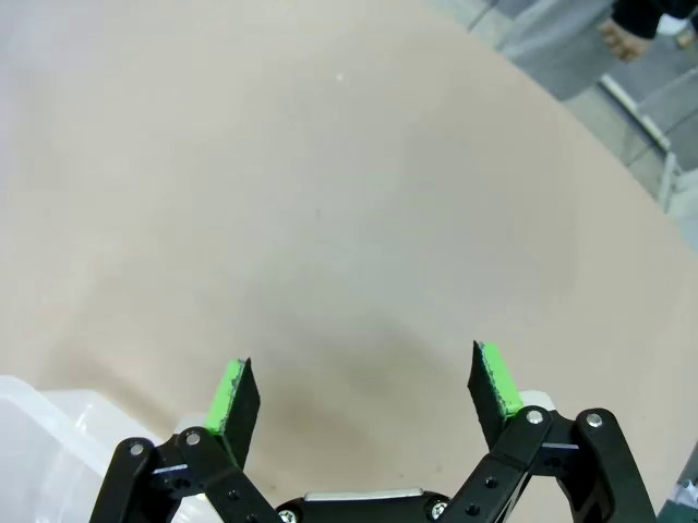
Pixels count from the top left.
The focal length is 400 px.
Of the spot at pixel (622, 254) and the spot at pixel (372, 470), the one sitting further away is the spot at pixel (622, 254).
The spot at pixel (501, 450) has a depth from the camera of 0.084 metres.
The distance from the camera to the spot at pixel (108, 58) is 0.240 metres.
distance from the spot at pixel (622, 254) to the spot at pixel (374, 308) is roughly 0.218 metres
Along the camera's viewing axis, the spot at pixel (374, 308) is 0.247 metres out.
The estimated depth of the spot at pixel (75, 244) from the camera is 0.226 metres.
